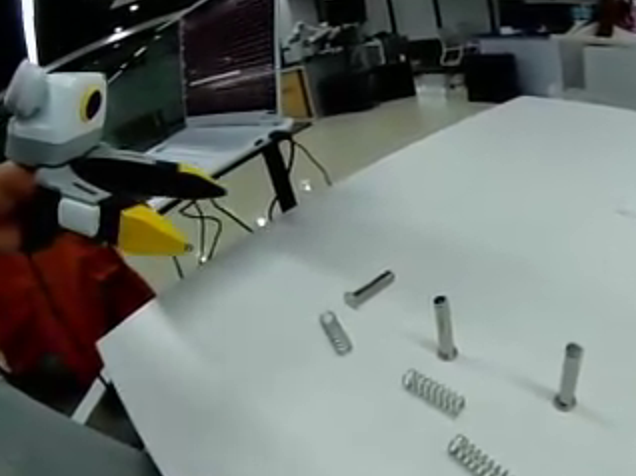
Q1. The spot at pixel (349, 119) is less than 3000 millimetres from camera, true?
a. No b. Yes
A1. a. No

Q2. What's the camera's distance to the spot at pixel (273, 397)?
a. 1140 millimetres b. 514 millimetres c. 345 millimetres d. 766 millimetres
A2. c. 345 millimetres

Q3. What's the distance from my viewpoint to the spot at pixel (593, 51)?
a. 1447 millimetres b. 691 millimetres c. 1000 millimetres
A3. c. 1000 millimetres

Q4. Which is closer: the spot at pixel (635, 245), the spot at pixel (275, 261)?
a. the spot at pixel (635, 245) b. the spot at pixel (275, 261)
A4. a. the spot at pixel (635, 245)

Q5. How far into the scene is the spot at pixel (131, 11), counting from the camera?
a. 7114 millimetres b. 4966 millimetres c. 3467 millimetres
A5. b. 4966 millimetres

